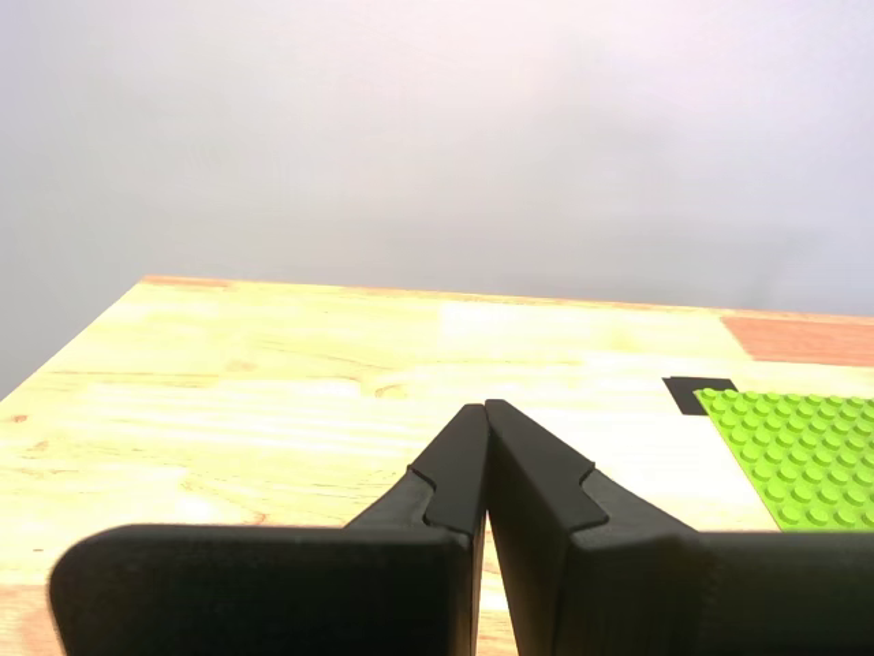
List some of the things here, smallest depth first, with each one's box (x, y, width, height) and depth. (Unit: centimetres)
green studded baseplate: [696, 390, 178, 140]; 34.8 cm
black tape piece: [662, 377, 75, 38]; 40.8 cm

